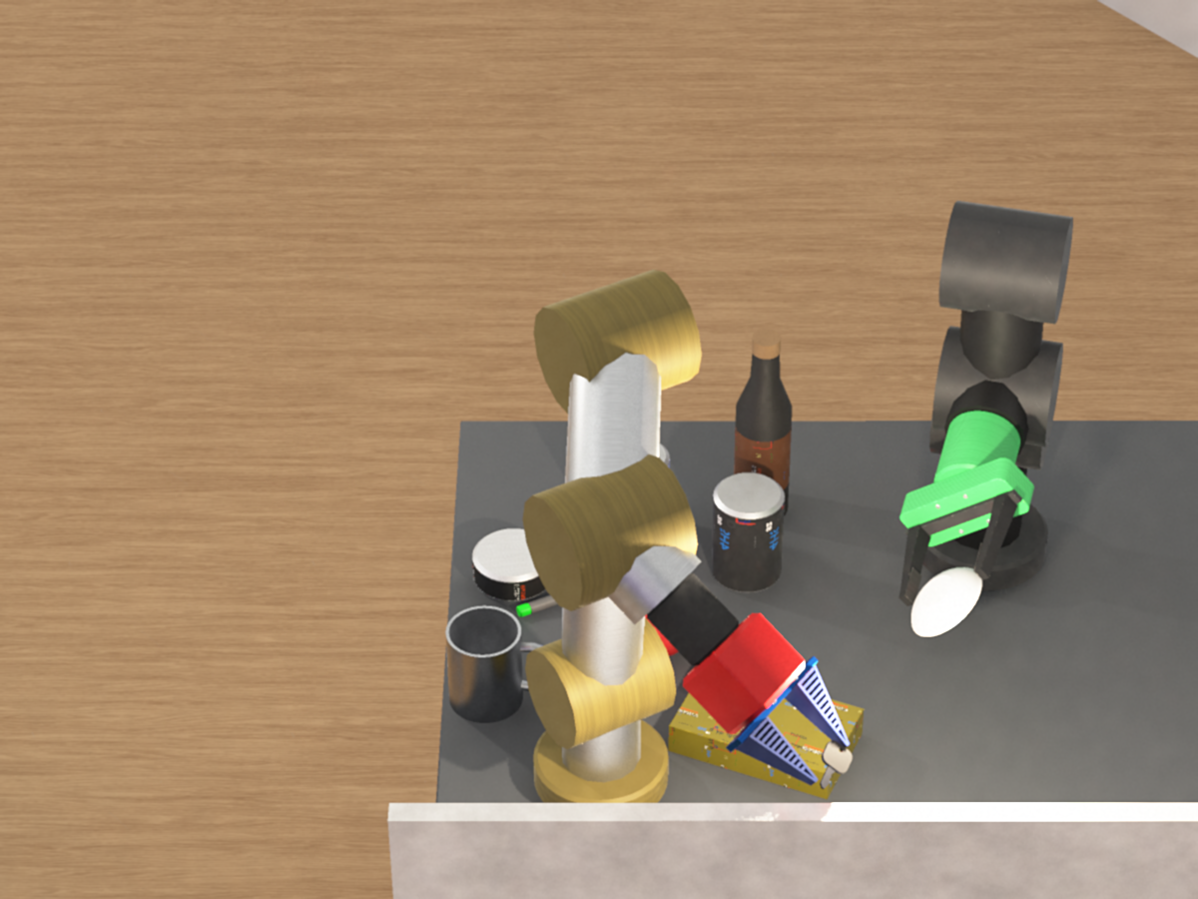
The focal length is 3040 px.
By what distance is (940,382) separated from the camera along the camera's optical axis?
3.040m

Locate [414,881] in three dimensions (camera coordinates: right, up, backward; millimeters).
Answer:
(-154, -361, -2549)

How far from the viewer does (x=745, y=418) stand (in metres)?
3.217

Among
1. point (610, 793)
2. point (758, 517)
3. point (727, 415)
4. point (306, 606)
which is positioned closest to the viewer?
point (610, 793)

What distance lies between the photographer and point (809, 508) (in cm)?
331.8

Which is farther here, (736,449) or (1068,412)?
(1068,412)

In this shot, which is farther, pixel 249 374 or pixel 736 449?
pixel 249 374

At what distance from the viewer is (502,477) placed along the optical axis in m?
3.362

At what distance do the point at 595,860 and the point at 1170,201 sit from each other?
3104 mm

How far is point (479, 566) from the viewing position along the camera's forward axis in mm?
3197

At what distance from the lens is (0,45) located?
5.788 meters

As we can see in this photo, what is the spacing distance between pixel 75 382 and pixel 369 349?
1.589 ft

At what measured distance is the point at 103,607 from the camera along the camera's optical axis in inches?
179.16

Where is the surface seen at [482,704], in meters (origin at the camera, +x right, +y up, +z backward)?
(-0.116, -0.255, -3.047)

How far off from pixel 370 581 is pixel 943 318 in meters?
1.132

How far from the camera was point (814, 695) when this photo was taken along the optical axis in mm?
2529

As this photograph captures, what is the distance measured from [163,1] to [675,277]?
1340 millimetres
